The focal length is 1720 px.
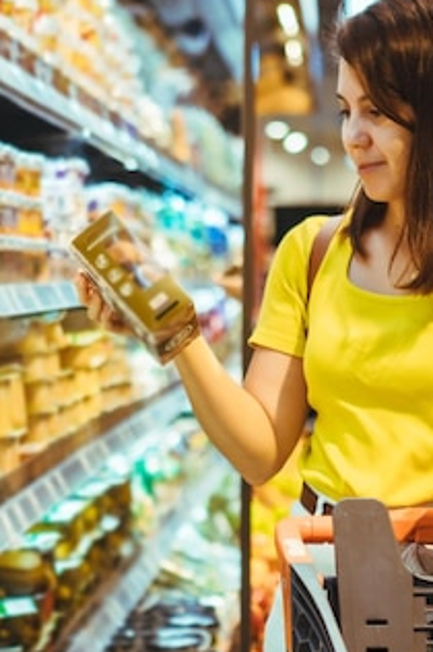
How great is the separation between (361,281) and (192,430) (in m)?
3.06

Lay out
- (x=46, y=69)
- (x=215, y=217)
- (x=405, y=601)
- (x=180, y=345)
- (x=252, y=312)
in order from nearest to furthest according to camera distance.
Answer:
(x=405, y=601)
(x=180, y=345)
(x=46, y=69)
(x=252, y=312)
(x=215, y=217)

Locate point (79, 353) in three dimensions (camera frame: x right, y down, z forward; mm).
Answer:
(-281, 57, 3540)

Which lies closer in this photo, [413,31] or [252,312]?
[413,31]

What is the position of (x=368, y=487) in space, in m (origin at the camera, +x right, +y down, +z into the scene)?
(0.18, 0.19, 2.01)

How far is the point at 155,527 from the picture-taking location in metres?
4.20

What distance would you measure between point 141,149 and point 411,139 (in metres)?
1.54

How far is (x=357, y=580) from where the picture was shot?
5.18 ft

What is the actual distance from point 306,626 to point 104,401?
7.23 feet

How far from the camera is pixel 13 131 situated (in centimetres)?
332

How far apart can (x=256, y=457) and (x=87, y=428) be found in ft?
4.07

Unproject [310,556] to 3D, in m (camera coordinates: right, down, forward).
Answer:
(0.09, 0.21, 1.59)

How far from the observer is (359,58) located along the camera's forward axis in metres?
2.07

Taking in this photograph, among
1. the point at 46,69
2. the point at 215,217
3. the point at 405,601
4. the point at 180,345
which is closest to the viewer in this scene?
the point at 405,601

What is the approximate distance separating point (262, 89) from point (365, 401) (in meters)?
7.36

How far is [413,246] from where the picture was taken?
2068 millimetres

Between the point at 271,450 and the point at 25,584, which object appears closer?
the point at 271,450

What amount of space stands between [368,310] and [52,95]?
2.80 feet

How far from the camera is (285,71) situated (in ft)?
29.5

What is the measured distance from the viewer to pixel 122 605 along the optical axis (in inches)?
135

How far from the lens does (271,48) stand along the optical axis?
8190 millimetres

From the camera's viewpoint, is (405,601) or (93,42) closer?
(405,601)

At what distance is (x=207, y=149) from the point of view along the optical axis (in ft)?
17.8
